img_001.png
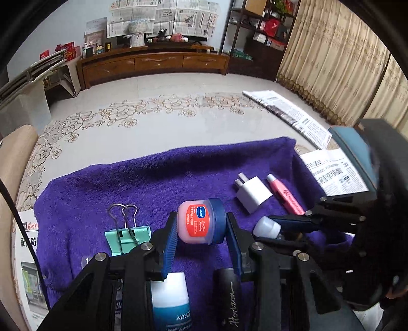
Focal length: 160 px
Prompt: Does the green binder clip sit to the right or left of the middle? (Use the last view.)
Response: left

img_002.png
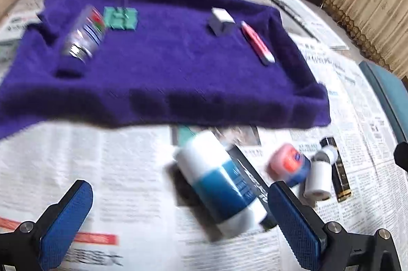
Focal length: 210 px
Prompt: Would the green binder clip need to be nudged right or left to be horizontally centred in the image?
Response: right

